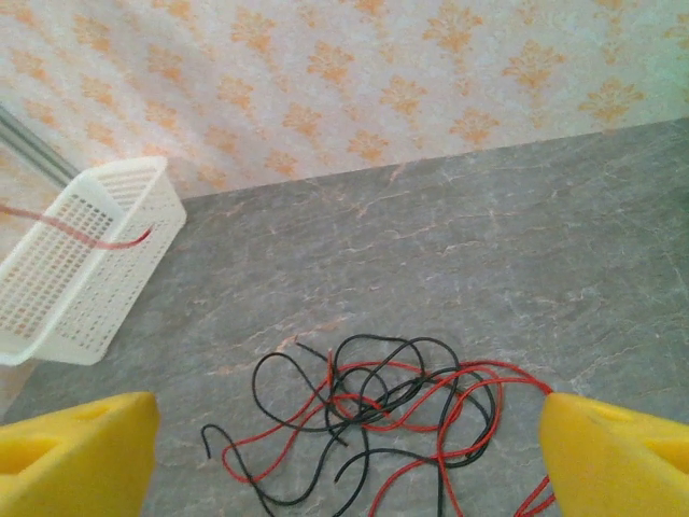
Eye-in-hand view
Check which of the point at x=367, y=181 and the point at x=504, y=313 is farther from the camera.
The point at x=367, y=181.
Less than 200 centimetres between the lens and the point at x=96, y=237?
Yes.
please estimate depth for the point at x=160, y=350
About 55.4 centimetres.
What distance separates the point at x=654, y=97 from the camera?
About 43.4 centimetres.
